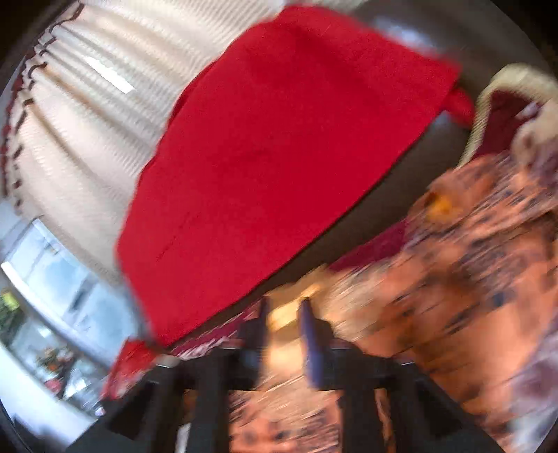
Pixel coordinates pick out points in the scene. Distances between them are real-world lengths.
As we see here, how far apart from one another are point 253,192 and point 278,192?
0.184ft

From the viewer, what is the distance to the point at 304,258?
1.259 feet

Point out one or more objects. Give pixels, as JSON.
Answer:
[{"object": "cream curtain", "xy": [87, 122]}]

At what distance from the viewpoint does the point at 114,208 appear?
849 mm

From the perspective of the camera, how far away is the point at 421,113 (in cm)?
25.5

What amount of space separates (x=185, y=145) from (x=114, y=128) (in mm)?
567

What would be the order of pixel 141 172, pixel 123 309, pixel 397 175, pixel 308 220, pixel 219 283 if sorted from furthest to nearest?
pixel 123 309 > pixel 141 172 > pixel 219 283 > pixel 308 220 > pixel 397 175

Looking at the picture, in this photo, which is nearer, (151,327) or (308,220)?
(308,220)

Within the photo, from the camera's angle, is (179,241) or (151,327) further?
(151,327)

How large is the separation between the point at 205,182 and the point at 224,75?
27.7 centimetres

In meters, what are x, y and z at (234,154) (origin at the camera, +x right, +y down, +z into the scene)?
(-0.098, -0.190, 0.417)

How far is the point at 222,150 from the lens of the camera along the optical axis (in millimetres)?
426

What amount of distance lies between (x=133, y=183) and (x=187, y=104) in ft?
1.861

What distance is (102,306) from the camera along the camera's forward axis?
1084mm

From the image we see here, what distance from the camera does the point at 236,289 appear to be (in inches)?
18.59

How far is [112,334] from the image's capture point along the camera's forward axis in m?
1.061

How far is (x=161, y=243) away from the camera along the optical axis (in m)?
0.570

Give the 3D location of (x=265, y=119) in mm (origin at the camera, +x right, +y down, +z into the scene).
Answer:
(-32, -249, 373)
